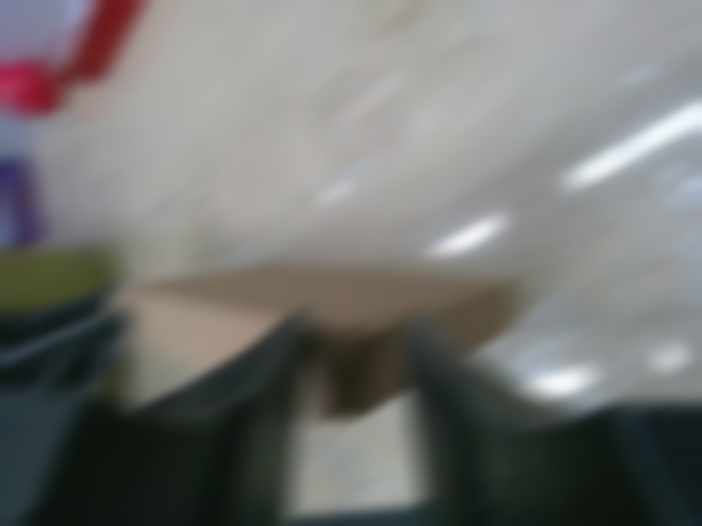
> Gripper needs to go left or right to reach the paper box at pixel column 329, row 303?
Left
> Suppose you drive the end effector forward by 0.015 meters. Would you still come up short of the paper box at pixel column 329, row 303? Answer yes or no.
Yes
